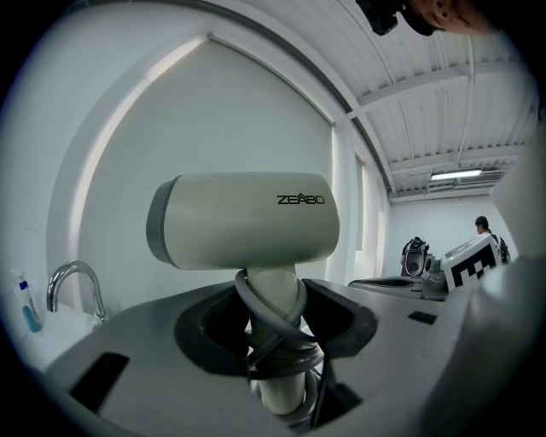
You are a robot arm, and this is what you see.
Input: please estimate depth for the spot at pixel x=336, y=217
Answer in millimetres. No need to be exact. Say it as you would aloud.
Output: Seventy-nine millimetres
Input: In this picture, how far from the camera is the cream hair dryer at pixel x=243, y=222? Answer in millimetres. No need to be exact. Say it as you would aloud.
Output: Sixty-nine millimetres
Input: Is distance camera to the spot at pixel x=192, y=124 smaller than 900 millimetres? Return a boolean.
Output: True
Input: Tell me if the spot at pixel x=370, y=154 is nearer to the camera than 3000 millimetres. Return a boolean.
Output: True
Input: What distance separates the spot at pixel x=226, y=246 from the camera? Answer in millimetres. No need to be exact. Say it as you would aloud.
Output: Seventy millimetres
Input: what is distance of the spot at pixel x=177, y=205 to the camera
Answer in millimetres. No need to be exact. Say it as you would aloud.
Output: Sixty-six millimetres
